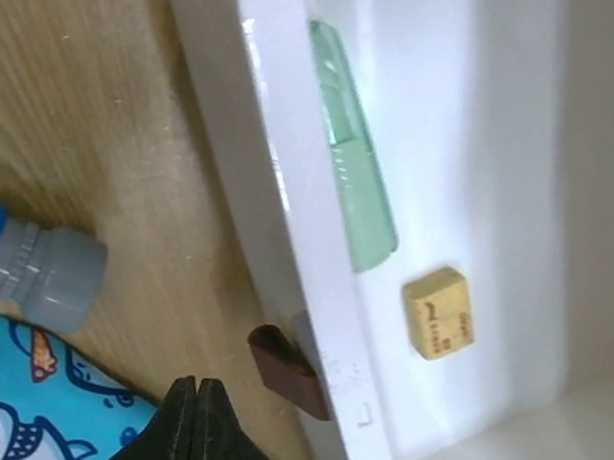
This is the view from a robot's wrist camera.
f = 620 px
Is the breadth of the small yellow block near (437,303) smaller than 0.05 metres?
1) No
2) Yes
2
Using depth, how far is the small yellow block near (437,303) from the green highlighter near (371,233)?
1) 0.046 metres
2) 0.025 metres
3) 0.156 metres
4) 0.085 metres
1
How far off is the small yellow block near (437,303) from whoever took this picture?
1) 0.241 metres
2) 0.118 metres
1
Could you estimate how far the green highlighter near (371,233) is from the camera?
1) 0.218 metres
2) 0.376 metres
1
